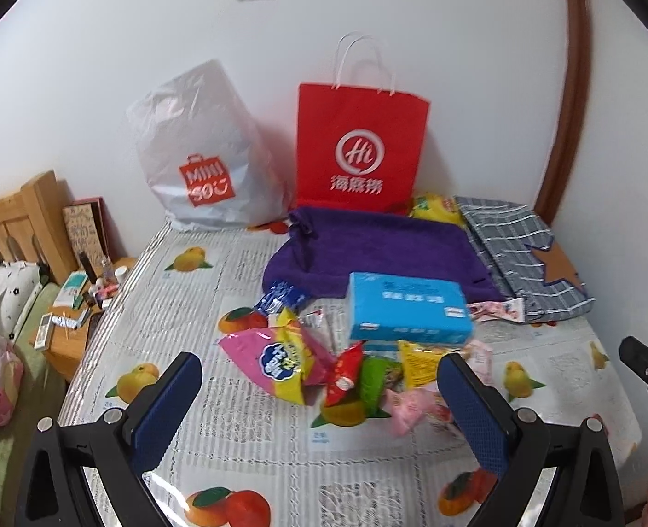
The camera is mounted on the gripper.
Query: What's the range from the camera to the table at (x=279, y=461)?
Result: 22.2 cm
